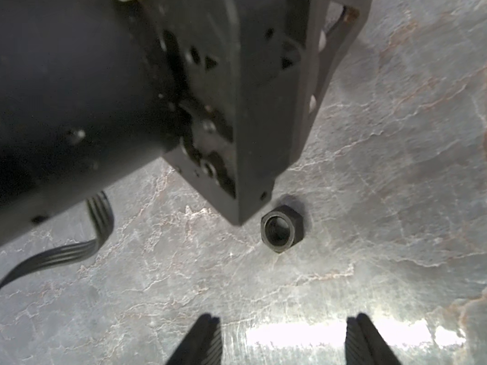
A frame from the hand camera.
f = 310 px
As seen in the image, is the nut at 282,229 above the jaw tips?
Yes.

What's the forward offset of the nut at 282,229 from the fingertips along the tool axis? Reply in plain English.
The axial distance from the jaws to the nut at 282,229 is 7.1 cm.

